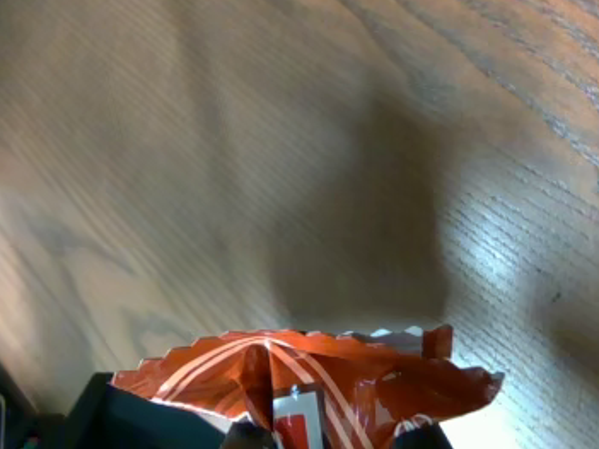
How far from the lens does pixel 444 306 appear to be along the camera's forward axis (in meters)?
0.231

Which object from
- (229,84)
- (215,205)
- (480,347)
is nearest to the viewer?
(480,347)

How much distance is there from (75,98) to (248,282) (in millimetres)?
162

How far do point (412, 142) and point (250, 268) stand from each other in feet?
0.367

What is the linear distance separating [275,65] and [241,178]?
0.193 feet

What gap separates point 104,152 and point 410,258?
20.2cm

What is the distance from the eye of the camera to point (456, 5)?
0.203m

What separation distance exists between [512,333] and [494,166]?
67mm

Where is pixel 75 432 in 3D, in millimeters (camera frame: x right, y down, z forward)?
(-80, 74, 200)

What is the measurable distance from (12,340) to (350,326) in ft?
1.060

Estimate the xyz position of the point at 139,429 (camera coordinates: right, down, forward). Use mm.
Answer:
(-59, 75, 205)

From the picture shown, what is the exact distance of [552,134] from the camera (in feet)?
0.635

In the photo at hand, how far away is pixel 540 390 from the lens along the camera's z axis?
0.215m

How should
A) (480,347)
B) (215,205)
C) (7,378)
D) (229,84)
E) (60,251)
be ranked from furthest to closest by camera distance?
1. (7,378)
2. (60,251)
3. (215,205)
4. (229,84)
5. (480,347)

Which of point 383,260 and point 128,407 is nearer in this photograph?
point 128,407

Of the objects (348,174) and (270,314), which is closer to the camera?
(348,174)

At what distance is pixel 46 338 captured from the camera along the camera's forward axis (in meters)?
0.422

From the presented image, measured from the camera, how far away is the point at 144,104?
309 mm

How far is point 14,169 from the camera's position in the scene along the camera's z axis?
0.399 meters

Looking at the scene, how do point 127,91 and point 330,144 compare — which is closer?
point 330,144

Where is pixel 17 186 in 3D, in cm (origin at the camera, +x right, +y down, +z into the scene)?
(-20.0, -2.7, 40.1)

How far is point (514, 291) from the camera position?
0.698 ft

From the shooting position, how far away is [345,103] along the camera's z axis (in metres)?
0.238
